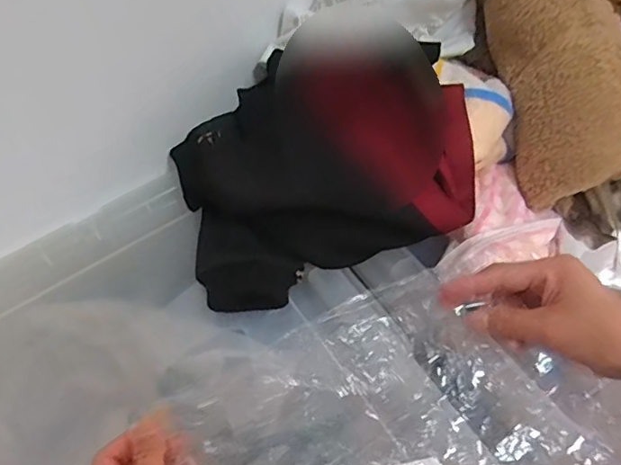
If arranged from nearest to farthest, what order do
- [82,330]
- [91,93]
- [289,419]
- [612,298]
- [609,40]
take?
[612,298] < [289,419] < [609,40] < [82,330] < [91,93]

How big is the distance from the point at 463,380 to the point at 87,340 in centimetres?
36.1

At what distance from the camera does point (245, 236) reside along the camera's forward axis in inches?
20.02

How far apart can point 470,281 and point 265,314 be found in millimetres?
195

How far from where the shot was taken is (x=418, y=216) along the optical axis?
47.8cm

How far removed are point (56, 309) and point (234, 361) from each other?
0.665 ft

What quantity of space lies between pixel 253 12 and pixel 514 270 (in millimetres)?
385

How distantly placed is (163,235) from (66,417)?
201mm

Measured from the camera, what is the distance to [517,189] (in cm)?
51.5

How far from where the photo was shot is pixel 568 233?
50.0 cm

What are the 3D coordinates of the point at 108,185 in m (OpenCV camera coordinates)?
(-0.268, -0.061, 0.721)

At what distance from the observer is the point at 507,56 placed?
0.534 m

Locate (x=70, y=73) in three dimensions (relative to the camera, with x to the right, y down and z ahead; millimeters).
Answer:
(-293, -194, 671)

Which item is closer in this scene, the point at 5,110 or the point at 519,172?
the point at 519,172

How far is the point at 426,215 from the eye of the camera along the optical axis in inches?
18.75

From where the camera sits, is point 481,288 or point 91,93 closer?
point 481,288

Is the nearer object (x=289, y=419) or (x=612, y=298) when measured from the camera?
(x=612, y=298)

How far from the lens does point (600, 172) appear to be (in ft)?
1.520

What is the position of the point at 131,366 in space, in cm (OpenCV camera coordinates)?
(-17.3, 13.0, 51.8)

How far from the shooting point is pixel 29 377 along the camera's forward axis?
52.4cm

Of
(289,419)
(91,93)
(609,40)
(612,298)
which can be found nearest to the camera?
(612,298)

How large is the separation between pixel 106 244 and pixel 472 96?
389 millimetres

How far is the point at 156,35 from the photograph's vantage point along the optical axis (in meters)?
0.634
